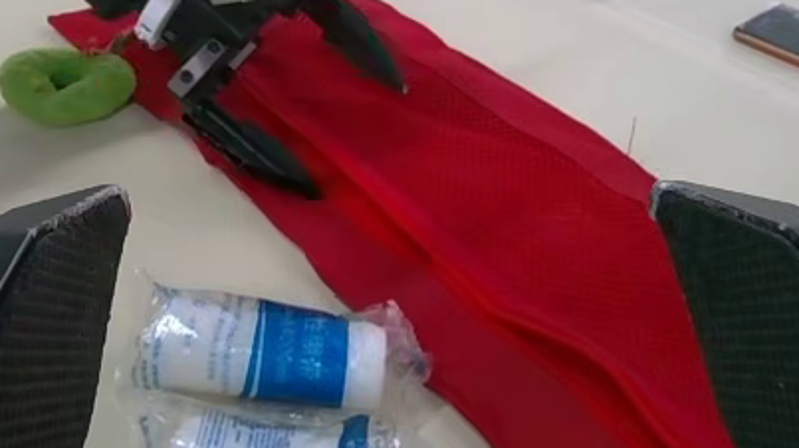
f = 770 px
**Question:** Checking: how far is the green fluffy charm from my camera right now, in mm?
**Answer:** approximately 407 mm

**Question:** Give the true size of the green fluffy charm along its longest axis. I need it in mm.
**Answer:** approximately 67 mm

